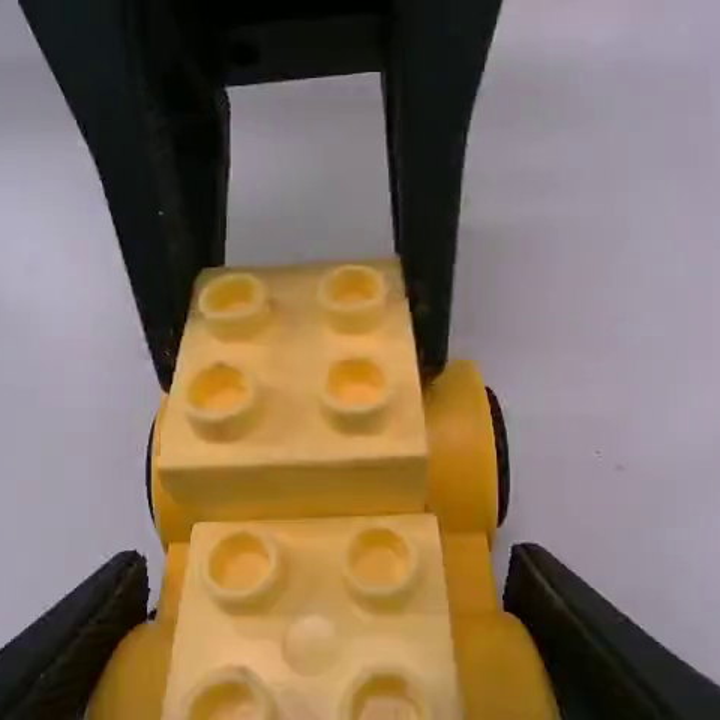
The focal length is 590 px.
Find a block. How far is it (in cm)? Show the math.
Pixel: (314, 618)
Opposite edges: (179, 617), (449, 617)
Size in the image = 449 - 179 = 270 px
Physical size ≈ 3.2 cm
Depth = focal length · physical size / size in the image = 590 · 3.2 / 270 = 7.0 cm
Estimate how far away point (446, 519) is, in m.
0.092
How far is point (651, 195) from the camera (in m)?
0.181
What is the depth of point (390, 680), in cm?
6.1
